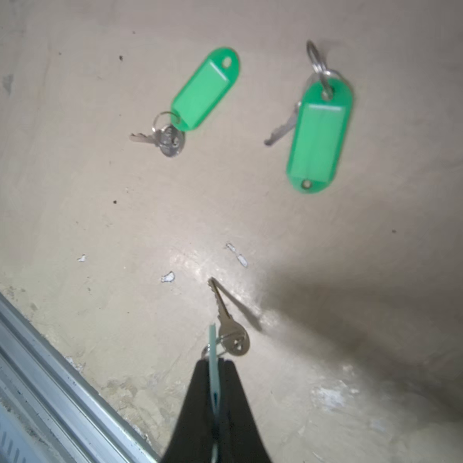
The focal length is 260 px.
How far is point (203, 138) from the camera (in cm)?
15.3
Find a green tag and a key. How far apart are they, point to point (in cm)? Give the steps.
Green tag: pixel (212, 79), depth ≈ 14.6 cm
Key: pixel (233, 335), depth ≈ 14.6 cm
Difference across the image ≈ 13.4 cm
Depth difference = 14.6 − 14.6 = 0.0 cm
Straight-line distance = √(difference across the image² + depth difference²) = √(13.4² + 0.0²) = 13.4 cm
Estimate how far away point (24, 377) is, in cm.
24.1
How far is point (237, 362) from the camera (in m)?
0.151
